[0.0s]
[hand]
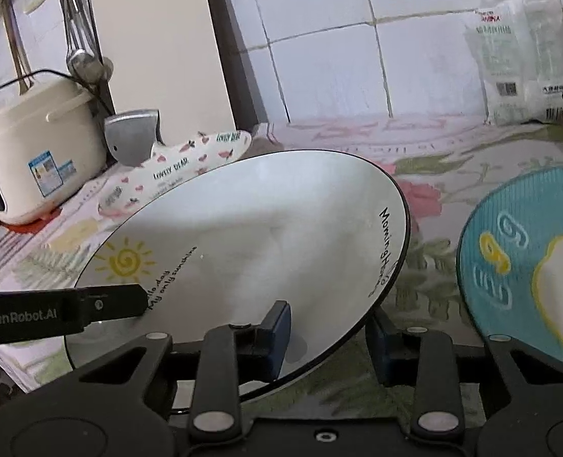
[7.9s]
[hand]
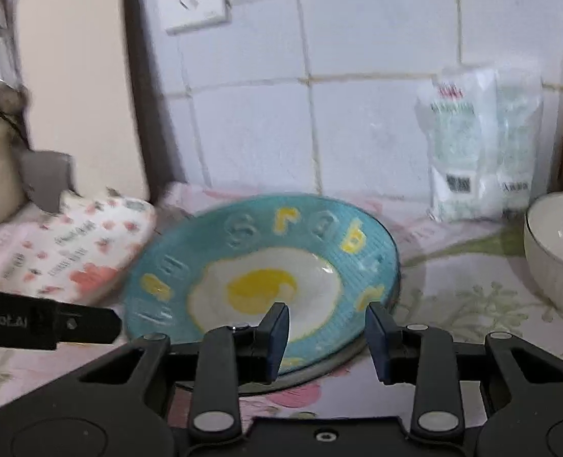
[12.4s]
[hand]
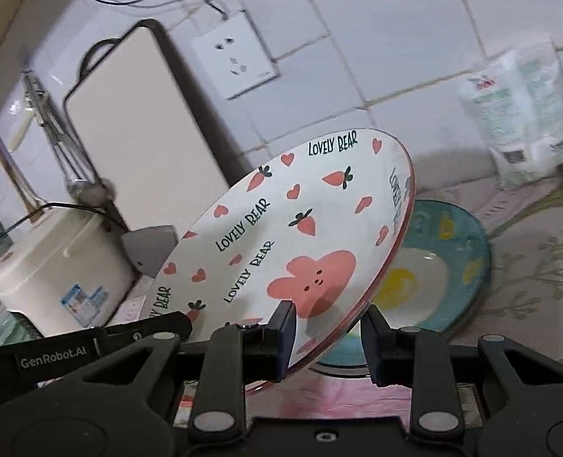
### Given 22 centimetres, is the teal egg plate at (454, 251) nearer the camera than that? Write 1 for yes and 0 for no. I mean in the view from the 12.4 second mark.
0

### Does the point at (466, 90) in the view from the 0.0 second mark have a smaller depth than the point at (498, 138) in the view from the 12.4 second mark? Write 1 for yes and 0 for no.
0

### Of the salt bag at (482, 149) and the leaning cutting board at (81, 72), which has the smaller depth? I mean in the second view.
salt bag

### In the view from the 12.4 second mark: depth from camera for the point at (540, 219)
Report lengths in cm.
30.5

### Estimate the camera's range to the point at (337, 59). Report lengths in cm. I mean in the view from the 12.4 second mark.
40.0

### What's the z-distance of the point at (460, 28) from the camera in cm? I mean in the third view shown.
32.4

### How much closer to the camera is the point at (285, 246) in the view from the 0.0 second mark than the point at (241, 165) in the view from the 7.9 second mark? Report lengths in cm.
23.7

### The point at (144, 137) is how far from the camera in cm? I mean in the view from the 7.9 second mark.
43.3

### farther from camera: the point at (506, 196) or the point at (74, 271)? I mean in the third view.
point at (74, 271)

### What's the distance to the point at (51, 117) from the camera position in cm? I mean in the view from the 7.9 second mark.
47.3

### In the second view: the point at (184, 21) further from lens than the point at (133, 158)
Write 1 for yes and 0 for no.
0

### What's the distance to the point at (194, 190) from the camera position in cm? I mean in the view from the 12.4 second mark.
54.1

